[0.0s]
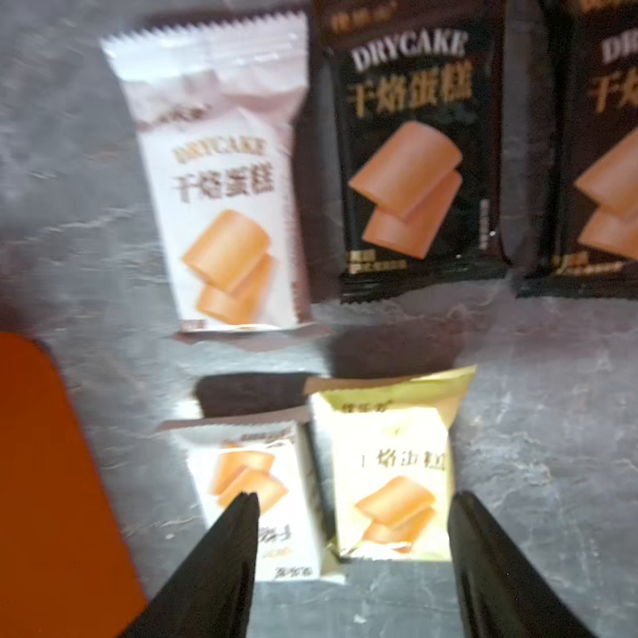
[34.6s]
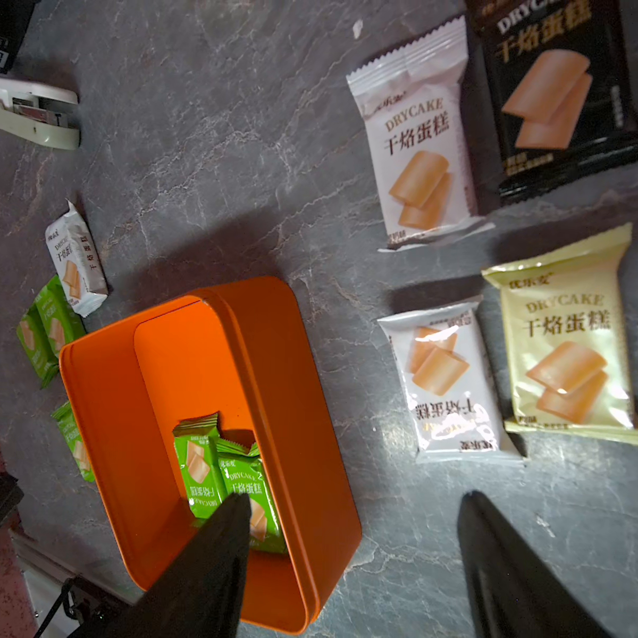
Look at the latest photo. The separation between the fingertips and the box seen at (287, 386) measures 11.4 cm.
